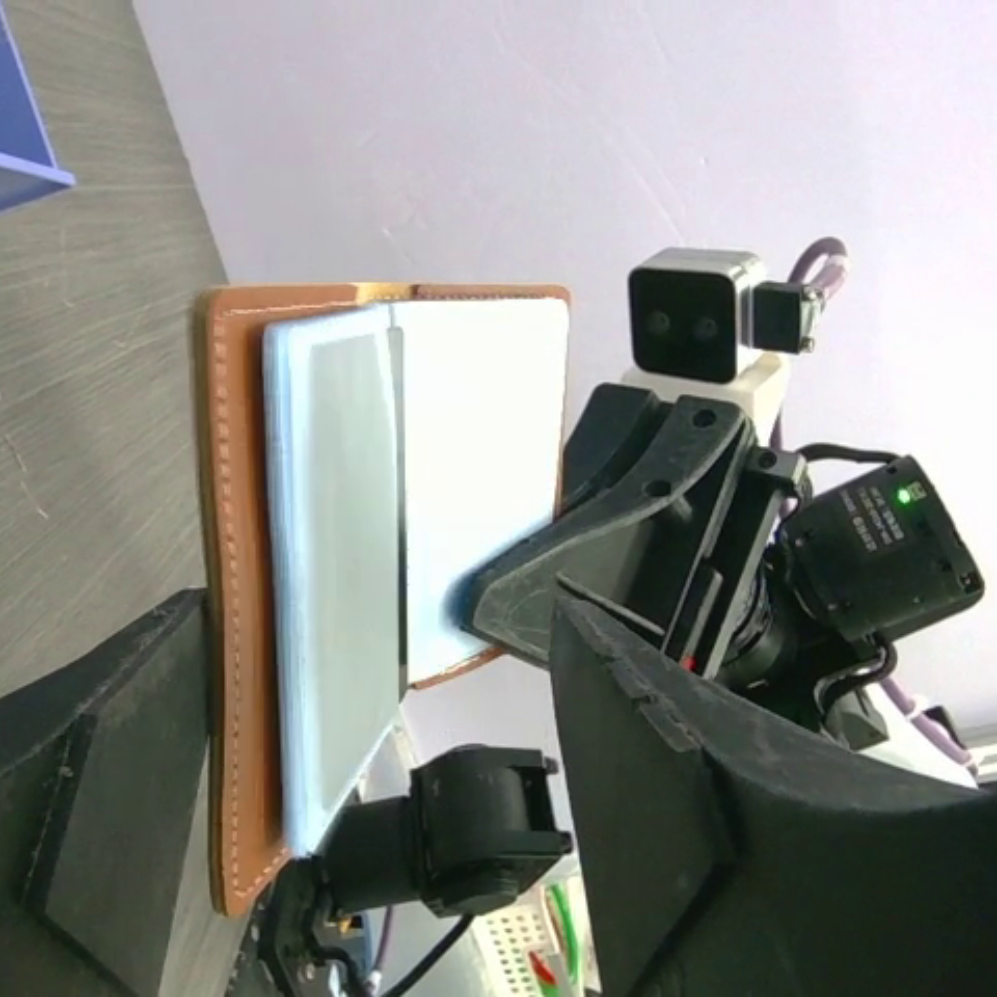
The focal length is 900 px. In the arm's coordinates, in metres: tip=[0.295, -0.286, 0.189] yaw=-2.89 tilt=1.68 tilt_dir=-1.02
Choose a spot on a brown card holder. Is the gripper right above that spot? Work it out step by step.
Brown card holder: pixel (233, 310)
Spot straight below the gripper: (319, 627)
Gap right in the image: about -0.054 m
Gap up in the image: about 0.008 m
Image right, in the arm's axes = (cos(yaw), sin(yaw)) = (cos(-2.89), sin(-2.89)) = (-0.969, -0.249)
Image up, in the arm's axes = (-sin(yaw), cos(yaw)) = (0.249, -0.969)
Move = gap right * image right + gap up * image up = -0.054 * (-0.969, -0.249) + 0.008 * (0.249, -0.969) = (0.054, 0.006) m
Target = tip + move = (0.295, -0.286) + (0.054, 0.006) = (0.349, -0.280) m
Distance to move = sqrt(0.054^2 + 0.006^2) = 0.054 m
Lined up (within 0.02 m)? 0.054 >= 0.02, so no
